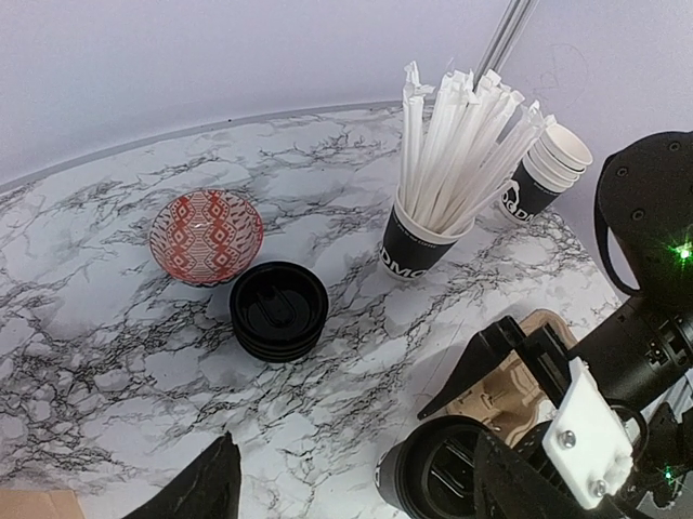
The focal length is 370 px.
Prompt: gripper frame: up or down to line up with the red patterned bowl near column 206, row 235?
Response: down

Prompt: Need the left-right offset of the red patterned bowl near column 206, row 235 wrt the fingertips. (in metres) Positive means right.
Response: -0.170

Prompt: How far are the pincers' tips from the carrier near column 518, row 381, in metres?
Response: 0.320

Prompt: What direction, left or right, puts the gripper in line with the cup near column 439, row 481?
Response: right

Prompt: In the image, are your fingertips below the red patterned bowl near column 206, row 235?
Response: yes

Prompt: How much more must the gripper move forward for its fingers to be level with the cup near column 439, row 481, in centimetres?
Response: 6.8

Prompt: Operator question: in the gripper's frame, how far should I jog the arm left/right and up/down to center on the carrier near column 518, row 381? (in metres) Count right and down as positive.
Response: [0.175, 0.171]

